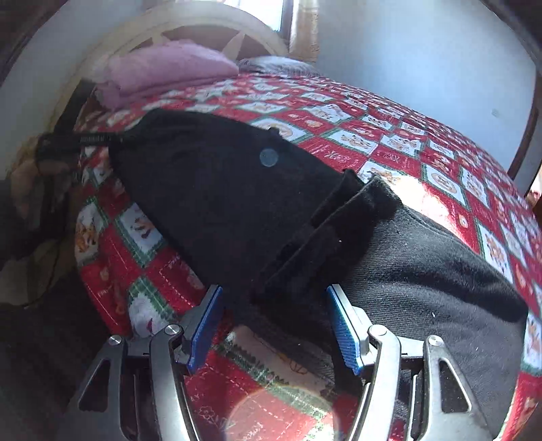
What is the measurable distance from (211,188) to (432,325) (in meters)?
0.20

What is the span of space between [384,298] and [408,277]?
0.078 feet

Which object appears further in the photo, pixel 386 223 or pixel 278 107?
pixel 278 107

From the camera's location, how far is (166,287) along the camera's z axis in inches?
5.37

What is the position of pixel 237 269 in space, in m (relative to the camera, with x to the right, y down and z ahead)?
(-0.023, 0.023, 0.130)

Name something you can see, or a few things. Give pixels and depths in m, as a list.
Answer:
- pants (236, 203): 0.161 m

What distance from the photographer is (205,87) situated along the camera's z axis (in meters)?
0.57

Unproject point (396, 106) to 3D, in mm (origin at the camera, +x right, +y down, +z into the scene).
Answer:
(634, -653, 781)

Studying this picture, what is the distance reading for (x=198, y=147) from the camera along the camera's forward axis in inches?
8.34

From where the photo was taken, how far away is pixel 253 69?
0.97 m

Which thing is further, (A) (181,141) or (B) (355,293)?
(A) (181,141)

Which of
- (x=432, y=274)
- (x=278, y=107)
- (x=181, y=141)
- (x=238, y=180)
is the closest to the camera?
(x=432, y=274)

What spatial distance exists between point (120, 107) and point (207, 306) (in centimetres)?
76.1

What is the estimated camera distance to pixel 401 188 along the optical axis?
21.1cm

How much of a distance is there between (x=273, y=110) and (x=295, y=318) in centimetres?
37.0

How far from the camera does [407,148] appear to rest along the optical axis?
1.085 ft

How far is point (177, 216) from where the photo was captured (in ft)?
0.51

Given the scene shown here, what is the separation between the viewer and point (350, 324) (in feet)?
0.26
